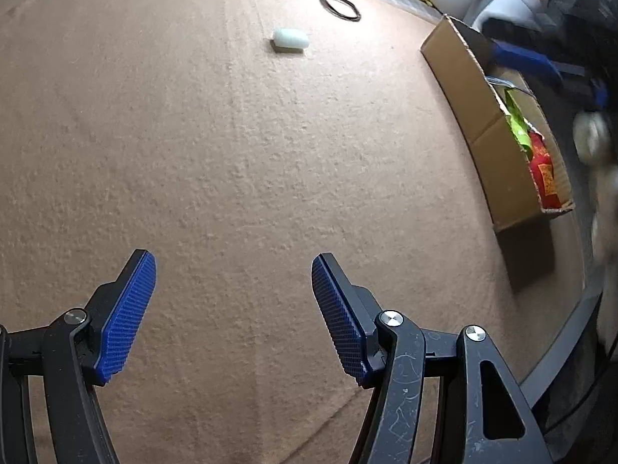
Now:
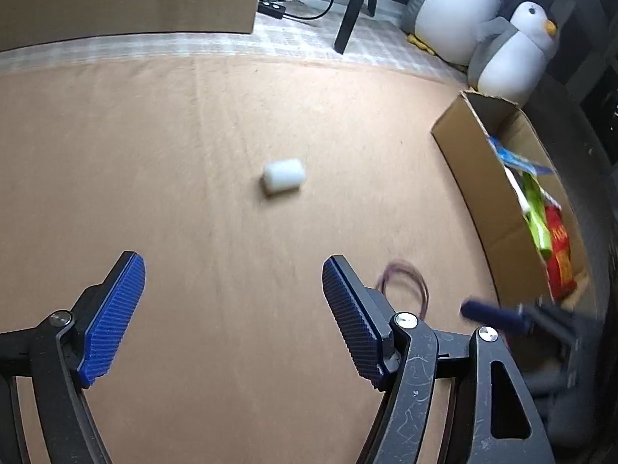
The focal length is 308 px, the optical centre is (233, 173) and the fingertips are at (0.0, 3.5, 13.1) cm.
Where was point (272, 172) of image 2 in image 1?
[281, 32]
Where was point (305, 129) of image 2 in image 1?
[310, 19]
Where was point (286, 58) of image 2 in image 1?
out of view
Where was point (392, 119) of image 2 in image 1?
[385, 32]
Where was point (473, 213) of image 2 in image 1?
[457, 115]
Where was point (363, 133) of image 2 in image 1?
[358, 33]
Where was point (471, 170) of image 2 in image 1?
[455, 80]
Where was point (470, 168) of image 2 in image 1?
[455, 79]
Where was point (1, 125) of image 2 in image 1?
out of view
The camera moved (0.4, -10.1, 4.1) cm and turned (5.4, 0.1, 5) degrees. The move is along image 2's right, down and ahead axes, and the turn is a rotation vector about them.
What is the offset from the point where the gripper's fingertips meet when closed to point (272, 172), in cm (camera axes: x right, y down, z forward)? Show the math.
In image 1: (281, 32)
Lens distortion: too large to triangulate
Estimated depth: about 21.8 cm
Right of the camera = (x - centre x) * depth / focal length = (272 - 233) * 21.8 / 308 = 2.8 cm
Down from the camera = (y - centre y) * depth / focal length = (172 - 173) * 21.8 / 308 = -0.1 cm
From the fingertips = (right, down, depth) - fingertips = (2.8, -0.1, 21.8) - (0.0, 3.5, 13.1) = (2.8, -3.6, 8.7) cm
Would the fingertips close on that exact spot? no
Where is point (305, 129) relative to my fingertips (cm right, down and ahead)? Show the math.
In image 1: (310, 19)
Lens distortion: too large to triangulate
Estimated depth: about 26.3 cm
Right of the camera: about 6.3 cm
Down from the camera: about -3.9 cm
From the fingertips = (right, down, depth) - fingertips = (6.3, -3.9, 26.3) - (0.0, 3.5, 13.1) = (6.3, -7.4, 13.2) cm
Would the fingertips close on that exact spot? no
